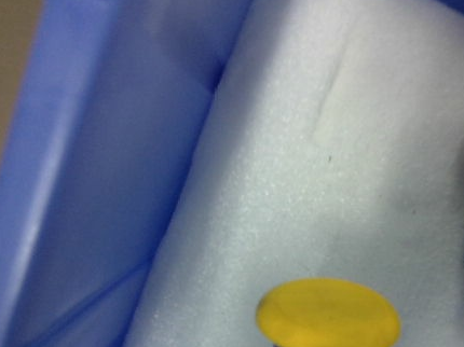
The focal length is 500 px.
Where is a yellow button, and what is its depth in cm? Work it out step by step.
Pixel: (336, 321)
Edges: (257, 320), (398, 320)
Size in the image = 398 − 257 = 141 px
Physical size ≈ 3.7 cm
Distance = focal length × physical size / size in the image = 500 × 3.7 / 141 = 13.1 cm
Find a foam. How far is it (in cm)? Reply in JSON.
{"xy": [339, 168], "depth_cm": 19.2}
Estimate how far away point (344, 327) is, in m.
0.123
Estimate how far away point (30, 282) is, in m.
0.105
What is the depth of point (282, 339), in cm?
12.3
